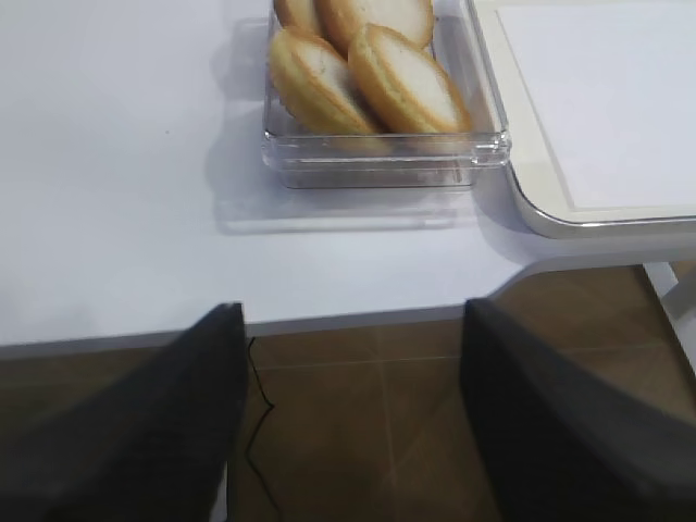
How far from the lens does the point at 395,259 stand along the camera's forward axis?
0.30 meters

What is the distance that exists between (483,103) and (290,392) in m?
0.92

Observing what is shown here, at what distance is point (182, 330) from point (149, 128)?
0.15 meters

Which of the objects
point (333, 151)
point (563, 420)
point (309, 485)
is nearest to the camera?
point (563, 420)

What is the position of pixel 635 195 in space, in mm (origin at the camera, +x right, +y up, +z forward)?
(176, 25, 330)

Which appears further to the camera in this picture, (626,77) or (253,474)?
(253,474)

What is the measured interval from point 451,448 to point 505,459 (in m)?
1.06

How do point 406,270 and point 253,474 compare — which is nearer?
point 406,270

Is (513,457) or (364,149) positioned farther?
(364,149)

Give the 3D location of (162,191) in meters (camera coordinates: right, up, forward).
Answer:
(-0.112, 0.027, 0.321)

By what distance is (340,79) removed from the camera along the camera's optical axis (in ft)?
0.99

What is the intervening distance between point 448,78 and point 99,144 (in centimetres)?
22.9

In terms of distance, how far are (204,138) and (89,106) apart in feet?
0.28

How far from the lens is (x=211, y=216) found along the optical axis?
1.023 ft

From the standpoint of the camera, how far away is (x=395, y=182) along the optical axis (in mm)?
317

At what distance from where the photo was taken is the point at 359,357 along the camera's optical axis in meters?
1.17

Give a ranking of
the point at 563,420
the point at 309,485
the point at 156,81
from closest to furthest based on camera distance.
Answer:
the point at 563,420 → the point at 156,81 → the point at 309,485

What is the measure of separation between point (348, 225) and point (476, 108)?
11.3cm

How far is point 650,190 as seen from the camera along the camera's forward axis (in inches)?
13.06

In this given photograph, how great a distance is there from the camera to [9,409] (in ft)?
3.44

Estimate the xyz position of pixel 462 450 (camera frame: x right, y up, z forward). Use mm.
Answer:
(225, -425, 1064)

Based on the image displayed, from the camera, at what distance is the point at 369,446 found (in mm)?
1065

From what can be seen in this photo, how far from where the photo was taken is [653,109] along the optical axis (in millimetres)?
373
